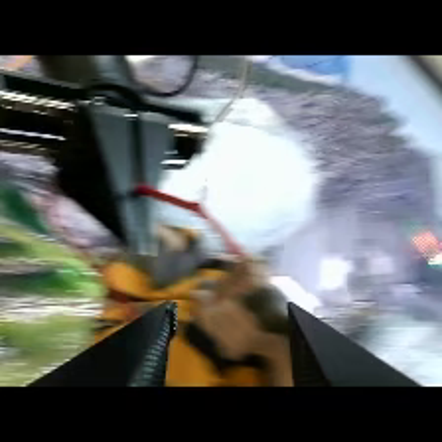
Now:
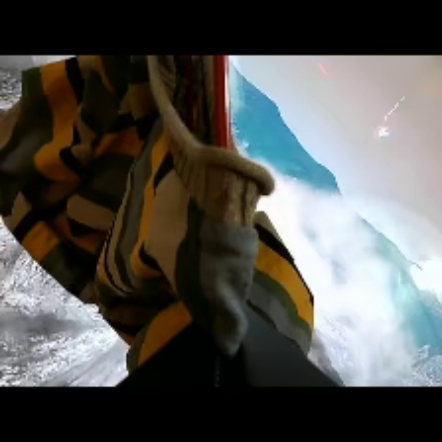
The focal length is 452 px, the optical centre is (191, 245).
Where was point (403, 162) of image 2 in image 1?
out of view
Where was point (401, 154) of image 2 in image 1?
out of view
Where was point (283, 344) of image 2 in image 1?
on the gripper
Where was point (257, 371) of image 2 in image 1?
on the gripper
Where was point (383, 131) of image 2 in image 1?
out of view
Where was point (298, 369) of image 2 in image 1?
on the gripper
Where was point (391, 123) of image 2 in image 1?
out of view
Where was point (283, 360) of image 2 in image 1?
on the gripper
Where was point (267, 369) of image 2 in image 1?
on the gripper
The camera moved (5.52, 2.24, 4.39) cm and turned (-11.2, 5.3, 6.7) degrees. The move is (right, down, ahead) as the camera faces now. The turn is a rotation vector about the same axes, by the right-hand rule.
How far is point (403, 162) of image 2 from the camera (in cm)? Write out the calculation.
Match in image 1: out of view, so can't triangulate
Depth ~ 54.1 cm
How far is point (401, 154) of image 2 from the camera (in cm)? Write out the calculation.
Match in image 1: out of view, so can't triangulate
Depth ~ 54.3 cm
